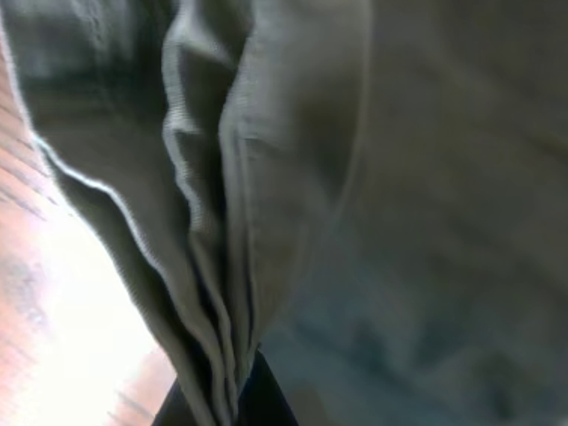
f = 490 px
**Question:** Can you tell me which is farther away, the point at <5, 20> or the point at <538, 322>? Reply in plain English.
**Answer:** In this photo, of the point at <5, 20> and the point at <538, 322>, the more distant one is the point at <538, 322>.

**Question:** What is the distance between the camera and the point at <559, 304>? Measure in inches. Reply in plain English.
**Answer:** The depth of the point at <559, 304> is 7.6 in.

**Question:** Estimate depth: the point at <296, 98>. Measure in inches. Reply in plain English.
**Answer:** Relative to the camera, the point at <296, 98> sits at a depth of 6.6 in.

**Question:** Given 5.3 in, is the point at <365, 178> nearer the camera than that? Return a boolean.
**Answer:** false

